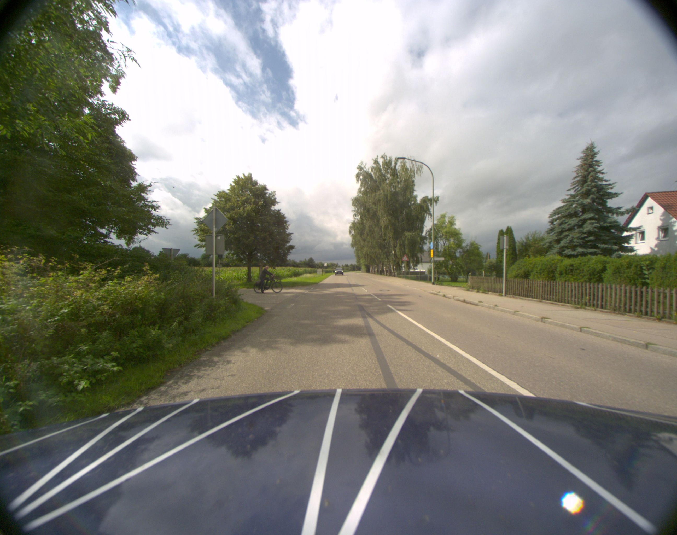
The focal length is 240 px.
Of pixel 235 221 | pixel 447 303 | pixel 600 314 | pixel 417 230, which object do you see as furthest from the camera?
pixel 417 230

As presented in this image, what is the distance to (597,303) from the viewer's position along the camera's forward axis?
7.42 metres

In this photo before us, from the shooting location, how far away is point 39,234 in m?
6.03

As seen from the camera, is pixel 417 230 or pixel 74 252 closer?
pixel 74 252

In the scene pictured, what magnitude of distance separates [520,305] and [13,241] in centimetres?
1571

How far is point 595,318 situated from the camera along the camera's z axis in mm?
6910

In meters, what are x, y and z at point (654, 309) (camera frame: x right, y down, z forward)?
(8.08, 1.02, 6.11)

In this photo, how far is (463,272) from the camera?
3012 cm

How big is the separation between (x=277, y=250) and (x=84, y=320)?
18365mm

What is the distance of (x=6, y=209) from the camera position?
644 cm

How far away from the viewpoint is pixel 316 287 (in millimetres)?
21028

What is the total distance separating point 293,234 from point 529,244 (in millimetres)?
27698

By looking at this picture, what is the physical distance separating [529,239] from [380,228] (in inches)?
840

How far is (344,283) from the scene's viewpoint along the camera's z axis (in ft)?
83.3

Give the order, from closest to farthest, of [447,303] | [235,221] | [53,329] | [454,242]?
1. [53,329]
2. [447,303]
3. [235,221]
4. [454,242]

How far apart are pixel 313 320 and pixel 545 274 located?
10504 mm

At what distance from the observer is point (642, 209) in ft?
73.7

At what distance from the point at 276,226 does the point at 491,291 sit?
18044 millimetres

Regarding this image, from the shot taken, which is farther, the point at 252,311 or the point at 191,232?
the point at 191,232

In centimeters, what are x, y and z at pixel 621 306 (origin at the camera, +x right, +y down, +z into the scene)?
(798, 102, 673)

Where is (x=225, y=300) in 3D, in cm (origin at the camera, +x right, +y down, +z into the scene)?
(-387, 103, 806)

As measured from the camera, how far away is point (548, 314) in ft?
24.9

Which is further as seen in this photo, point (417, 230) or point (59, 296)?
point (417, 230)
